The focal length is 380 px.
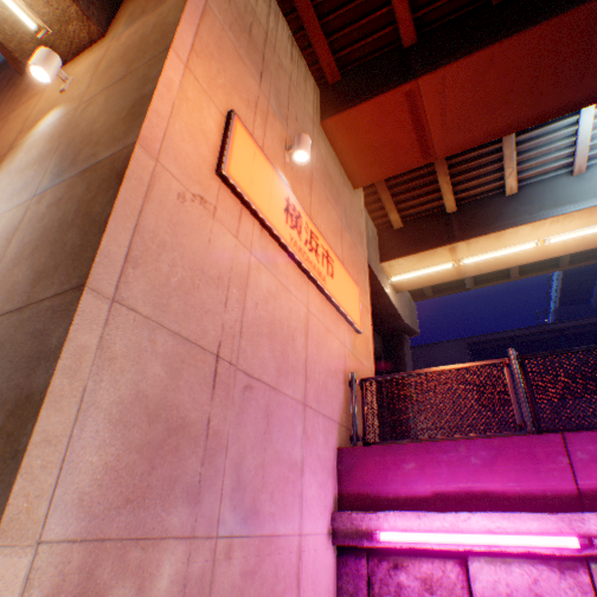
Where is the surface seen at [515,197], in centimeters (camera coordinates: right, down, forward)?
(664, -305, 1145)

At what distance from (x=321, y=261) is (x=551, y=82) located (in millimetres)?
5948

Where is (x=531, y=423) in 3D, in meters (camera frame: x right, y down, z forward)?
(3.14, 1.69, 4.88)

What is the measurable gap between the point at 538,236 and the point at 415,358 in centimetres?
1703

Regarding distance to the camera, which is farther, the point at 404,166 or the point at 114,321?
the point at 404,166

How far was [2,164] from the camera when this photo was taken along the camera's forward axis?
538cm

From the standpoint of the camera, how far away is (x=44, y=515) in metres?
2.08

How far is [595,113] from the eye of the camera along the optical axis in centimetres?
967

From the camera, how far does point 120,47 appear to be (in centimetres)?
528

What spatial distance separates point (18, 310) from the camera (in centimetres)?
299

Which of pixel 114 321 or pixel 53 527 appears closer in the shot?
pixel 53 527

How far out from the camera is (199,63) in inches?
183

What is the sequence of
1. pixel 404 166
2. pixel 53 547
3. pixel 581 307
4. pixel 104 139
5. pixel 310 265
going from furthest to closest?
pixel 581 307, pixel 404 166, pixel 310 265, pixel 104 139, pixel 53 547

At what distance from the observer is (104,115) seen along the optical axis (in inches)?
167

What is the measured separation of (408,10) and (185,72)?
231 inches

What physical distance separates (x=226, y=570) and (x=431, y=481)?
9.43ft

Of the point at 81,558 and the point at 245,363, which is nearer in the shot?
the point at 81,558

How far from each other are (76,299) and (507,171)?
11.7 m

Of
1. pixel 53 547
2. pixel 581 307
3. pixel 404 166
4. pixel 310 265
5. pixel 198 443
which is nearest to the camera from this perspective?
pixel 53 547

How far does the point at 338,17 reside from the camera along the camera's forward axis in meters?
8.36

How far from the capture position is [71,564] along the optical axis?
2.14 m

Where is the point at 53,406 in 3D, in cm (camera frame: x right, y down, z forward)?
(-144, 65, 227)

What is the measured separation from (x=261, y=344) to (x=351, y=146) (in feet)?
20.8
